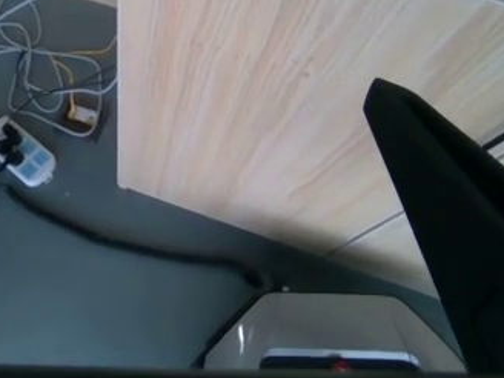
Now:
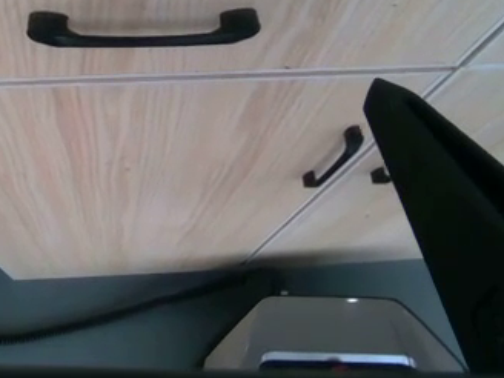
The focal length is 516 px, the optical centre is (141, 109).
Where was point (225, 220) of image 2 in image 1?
[351, 179]
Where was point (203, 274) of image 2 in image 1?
[287, 249]
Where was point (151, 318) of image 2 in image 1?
[225, 268]
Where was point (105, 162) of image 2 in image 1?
[293, 57]
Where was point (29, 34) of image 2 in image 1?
out of view
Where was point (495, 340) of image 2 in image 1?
on the gripper
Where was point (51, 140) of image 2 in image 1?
[265, 14]
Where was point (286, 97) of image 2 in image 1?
[501, 32]
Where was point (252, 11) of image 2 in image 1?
out of view
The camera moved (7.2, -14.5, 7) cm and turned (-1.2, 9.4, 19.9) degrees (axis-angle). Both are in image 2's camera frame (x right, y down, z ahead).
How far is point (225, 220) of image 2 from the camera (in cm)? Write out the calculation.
Match in image 1: (351, 179)
Lens distortion: small
With the camera's turn undone = (351, 179) rotated by (1.2, -9.4, -19.9) degrees = (268, 107)
Shift in y = 107 − 220 = -113 px
Pixels from centre = 107 − 109 = -2 px
Depth = (focal length × move down − pixels from centre × move ahead) / shift = (516 × (-14.5) − (-2) × 7) / (-113) = (-7482 − (-14)) / (-113) = -7468 / (-113) = 66.1 cm
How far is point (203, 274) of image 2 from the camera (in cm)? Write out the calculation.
Match in image 1: (287, 249)
Lens distortion: small
With the camera's turn undone = (287, 249) rotated by (1.2, -9.4, -19.9) degrees = (235, 191)
Shift in y = 191 − 274 = -83 px
Pixels from centre = 191 − 109 = 82 px
Depth = (focal length × move down − pixels from centre × move ahead) / shift = (516 × (-14.5) − 82 × 7) / (-83) = (-7482 − 574) / (-83) = -8056 / (-83) = 97.1 cm
